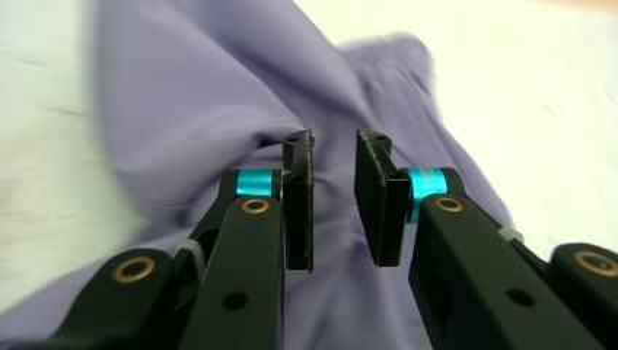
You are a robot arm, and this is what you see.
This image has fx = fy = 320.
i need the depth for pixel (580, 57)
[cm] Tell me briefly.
In camera coordinates, pixel (580, 57) has a depth of 22.6 cm.
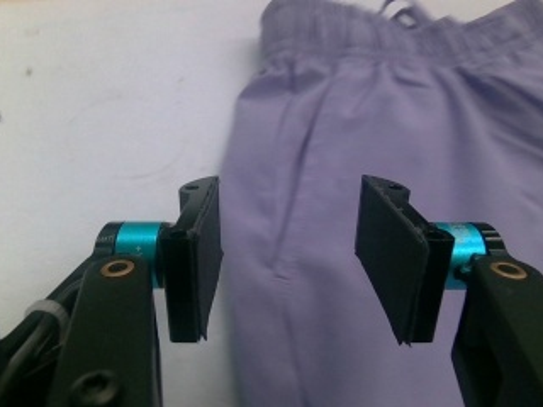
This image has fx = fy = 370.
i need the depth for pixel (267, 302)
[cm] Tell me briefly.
In camera coordinates, pixel (267, 302) has a depth of 12.6 cm.
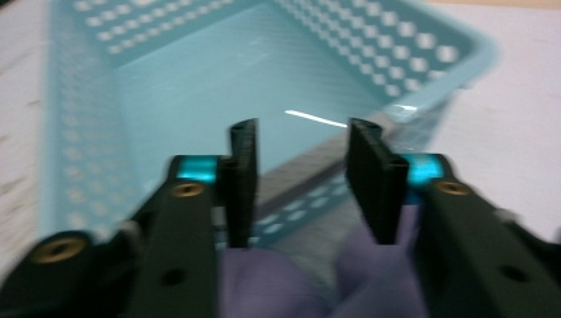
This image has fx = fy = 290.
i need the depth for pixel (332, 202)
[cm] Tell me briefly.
In camera coordinates, pixel (332, 202) has a depth of 18.1 cm.
